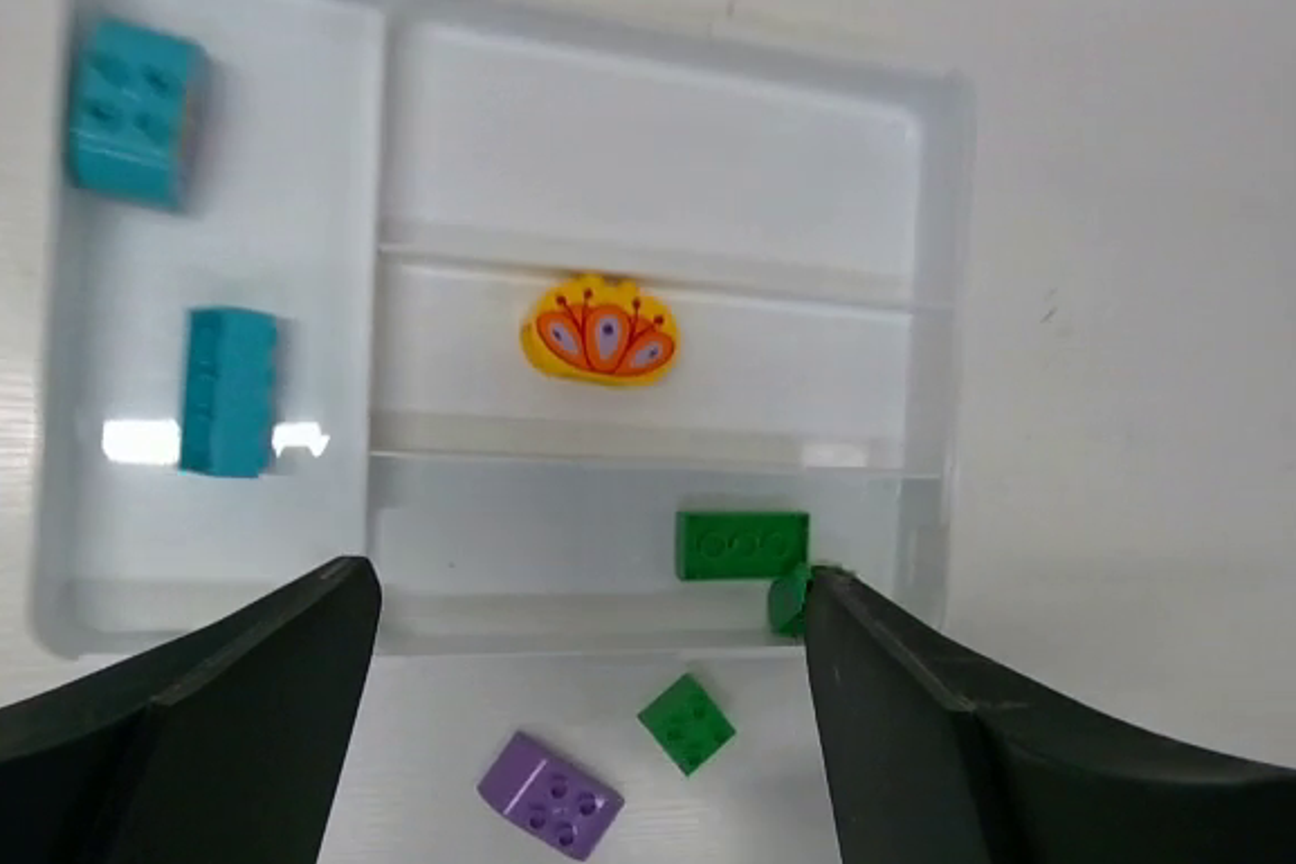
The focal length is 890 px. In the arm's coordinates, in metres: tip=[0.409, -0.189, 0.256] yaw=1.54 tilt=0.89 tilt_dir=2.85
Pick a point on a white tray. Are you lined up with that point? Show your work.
White tray: pixel (425, 151)
Going straight down, the gripper lands at: (437, 506)
Error right in the image ~ -0.007 m
Error up in the image ~ 0.149 m
Image right, in the arm's axes = (cos(yaw), sin(yaw)) = (cos(1.54), sin(1.54)) = (0.031, 1.000)
Image up, in the arm's axes = (-sin(yaw), cos(yaw)) = (-1.000, 0.031)
Move = error right * image right + error up * image up = -0.007 * (0.031, 1.000) + 0.149 * (-1.000, 0.031) = (-0.149, -0.002) m
Goal = tip + move = (0.409, -0.189) + (-0.149, -0.002) = (0.260, -0.191) m
Distance to move = sqrt((-0.149)**2 + (-0.002)**2) = 0.149 m
Lined up (within 0.02 m)? 0.149 >= 0.02, so no
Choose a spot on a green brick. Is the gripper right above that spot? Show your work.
Green brick: pixel (686, 721)
Going straight down, the gripper lands at: (437, 506)
Error right in the image ~ 0.110 m
Error up in the image ~ -0.099 m
Image right, in the arm's axes = (cos(yaw), sin(yaw)) = (cos(1.54), sin(1.54)) = (0.031, 1.000)
Image up, in the arm's axes = (-sin(yaw), cos(yaw)) = (-1.000, 0.031)
Move = error right * image right + error up * image up = 0.110 * (0.031, 1.000) + (-0.099) * (-1.000, 0.031) = (0.102, 0.107) m
Goal = tip + move = (0.409, -0.189) + (0.102, 0.107) = (0.511, -0.082) m
Distance to move = sqrt(0.102**2 + 0.107**2) = 0.148 m
Lined up (within 0.02 m)? 0.148 >= 0.02, so no
